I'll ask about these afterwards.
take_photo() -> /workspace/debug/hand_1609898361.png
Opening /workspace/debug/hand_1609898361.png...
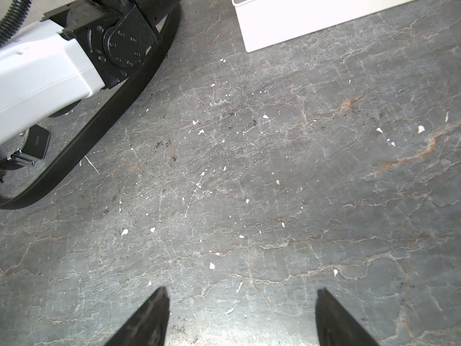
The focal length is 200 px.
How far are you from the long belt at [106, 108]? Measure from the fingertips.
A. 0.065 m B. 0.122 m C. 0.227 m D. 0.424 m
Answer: D.
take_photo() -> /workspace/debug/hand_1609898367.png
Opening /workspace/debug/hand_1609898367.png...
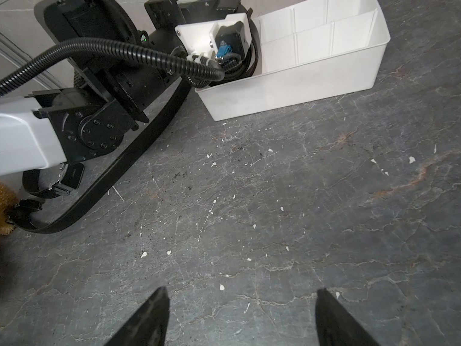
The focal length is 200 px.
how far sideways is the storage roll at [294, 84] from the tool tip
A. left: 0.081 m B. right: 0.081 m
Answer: B.
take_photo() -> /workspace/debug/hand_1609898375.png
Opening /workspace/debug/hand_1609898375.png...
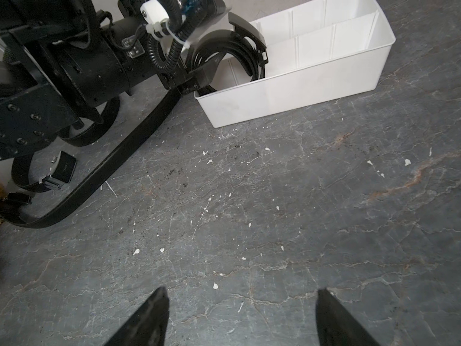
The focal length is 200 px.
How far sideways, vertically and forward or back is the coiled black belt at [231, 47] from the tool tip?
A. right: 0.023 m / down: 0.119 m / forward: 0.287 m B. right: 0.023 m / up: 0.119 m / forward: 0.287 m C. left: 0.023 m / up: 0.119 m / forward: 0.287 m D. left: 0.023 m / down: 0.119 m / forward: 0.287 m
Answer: C.
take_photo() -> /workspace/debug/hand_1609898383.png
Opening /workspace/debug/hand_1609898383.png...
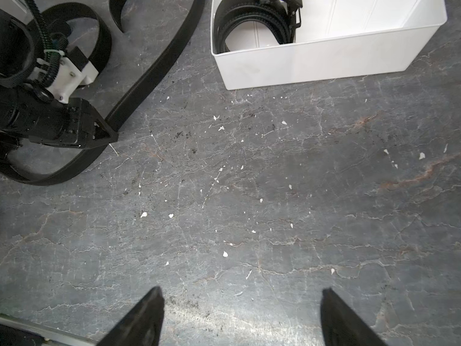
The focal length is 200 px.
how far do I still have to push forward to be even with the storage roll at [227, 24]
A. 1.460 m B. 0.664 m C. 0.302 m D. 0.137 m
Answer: C.
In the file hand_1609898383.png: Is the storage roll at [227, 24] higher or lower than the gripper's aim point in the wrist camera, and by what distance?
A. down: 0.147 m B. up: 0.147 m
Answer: B.
